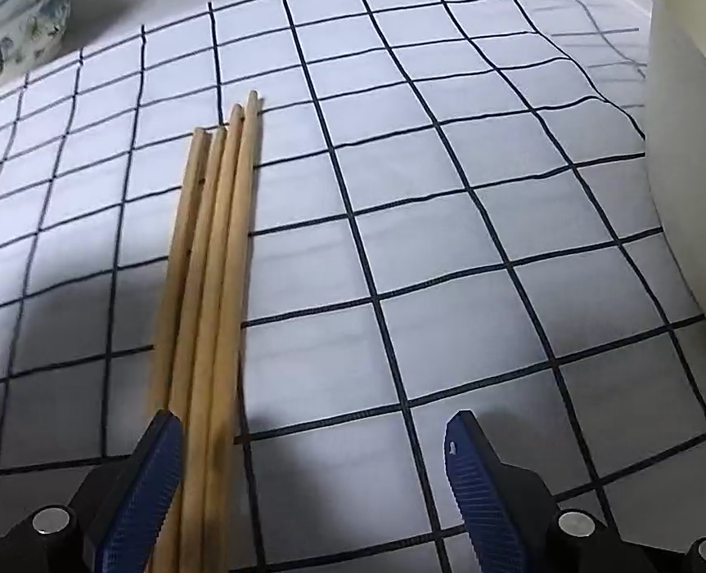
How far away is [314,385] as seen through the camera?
0.15 m

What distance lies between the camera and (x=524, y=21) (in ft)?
0.87

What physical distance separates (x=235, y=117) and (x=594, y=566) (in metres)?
0.23

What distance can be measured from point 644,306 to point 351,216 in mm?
111

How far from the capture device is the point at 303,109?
22.9 cm

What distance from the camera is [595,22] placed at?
0.26m

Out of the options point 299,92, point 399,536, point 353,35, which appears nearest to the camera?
point 399,536

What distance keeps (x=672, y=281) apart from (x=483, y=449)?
0.11 meters

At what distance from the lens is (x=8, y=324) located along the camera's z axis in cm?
17.3

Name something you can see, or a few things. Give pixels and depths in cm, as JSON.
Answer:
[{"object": "checked cloth", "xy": [394, 207], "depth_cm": 18.7}]

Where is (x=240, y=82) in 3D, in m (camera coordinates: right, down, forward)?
(-0.059, -0.110, 0.250)

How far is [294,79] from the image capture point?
0.24 metres

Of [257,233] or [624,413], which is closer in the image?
[624,413]

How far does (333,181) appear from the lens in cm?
19.8

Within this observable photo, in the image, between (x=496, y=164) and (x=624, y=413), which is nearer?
(x=624, y=413)

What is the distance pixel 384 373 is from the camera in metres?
0.15

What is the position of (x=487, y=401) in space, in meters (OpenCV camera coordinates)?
(0.039, 0.033, 0.139)

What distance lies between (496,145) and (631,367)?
0.11m
